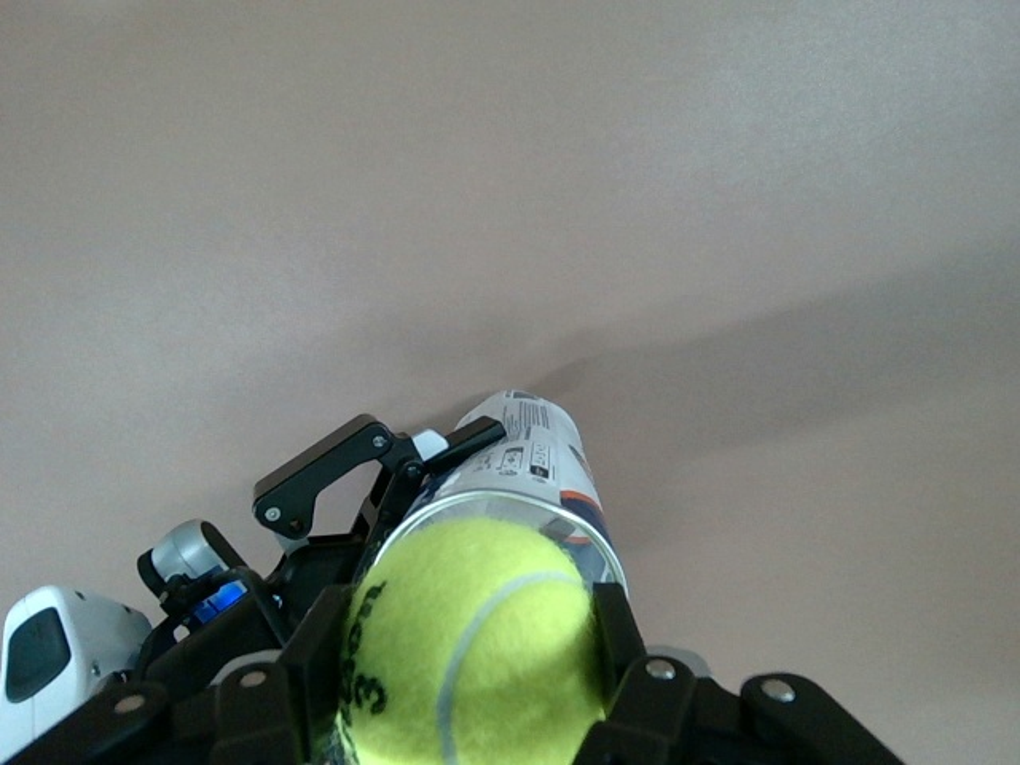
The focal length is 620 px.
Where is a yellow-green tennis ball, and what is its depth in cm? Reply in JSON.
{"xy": [469, 660], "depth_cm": 11.8}
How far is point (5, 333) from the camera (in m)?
0.445
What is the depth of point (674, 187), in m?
0.362
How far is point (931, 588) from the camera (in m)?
0.402
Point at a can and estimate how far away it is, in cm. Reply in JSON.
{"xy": [533, 482], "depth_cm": 19.9}
